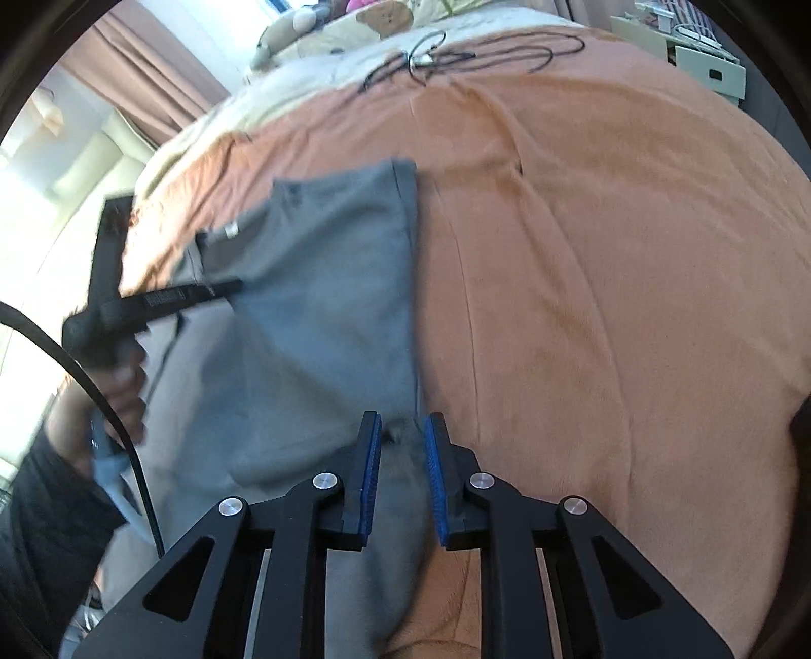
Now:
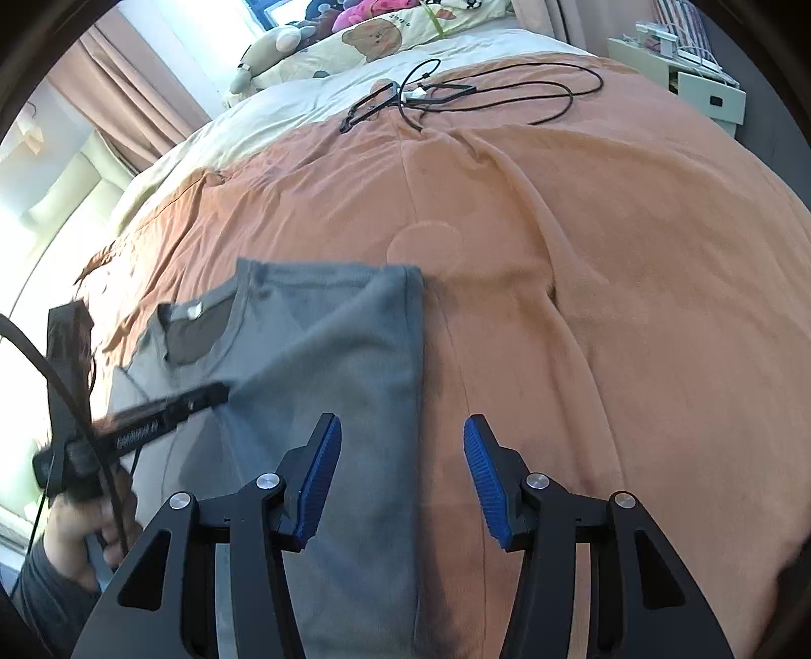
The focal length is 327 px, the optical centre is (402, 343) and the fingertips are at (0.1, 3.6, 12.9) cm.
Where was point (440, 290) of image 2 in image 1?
[435, 176]
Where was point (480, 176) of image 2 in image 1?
[467, 106]
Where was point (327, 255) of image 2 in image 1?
[350, 167]
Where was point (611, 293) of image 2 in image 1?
[566, 169]
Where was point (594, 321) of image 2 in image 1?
[552, 185]
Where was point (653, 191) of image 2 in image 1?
[606, 108]
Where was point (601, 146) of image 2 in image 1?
[564, 81]
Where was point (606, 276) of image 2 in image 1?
[562, 159]
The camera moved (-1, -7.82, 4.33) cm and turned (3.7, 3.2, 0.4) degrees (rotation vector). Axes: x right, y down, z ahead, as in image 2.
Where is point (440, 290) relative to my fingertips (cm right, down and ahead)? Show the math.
Same point in image 1: (435, 176)
Lens distortion: too large to triangulate
Estimated depth: about 18.1 cm
Right of the camera = (x - centre x) * depth / focal length = (440 - 402) * 18.1 / 327 = 2.1 cm
Down from the camera = (y - centre y) * depth / focal length = (290 - 343) * 18.1 / 327 = -2.9 cm
Offset = (right, down, depth) - fingertips = (2.1, -2.9, 18.1) - (0.1, 3.6, 12.9) = (2.0, -6.5, 5.2) cm
Between the fingers? no
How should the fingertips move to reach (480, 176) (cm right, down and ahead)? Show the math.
Same point in image 1: (467, 106)
Lens distortion: too large to triangulate
Estimated depth: about 20.2 cm
Right of the camera: about 5.4 cm
Down from the camera: about -11.6 cm
Offset = (right, down, depth) - fingertips = (5.4, -11.6, 20.2) - (0.1, 3.6, 12.9) = (5.3, -15.2, 7.3) cm
Between the fingers? no
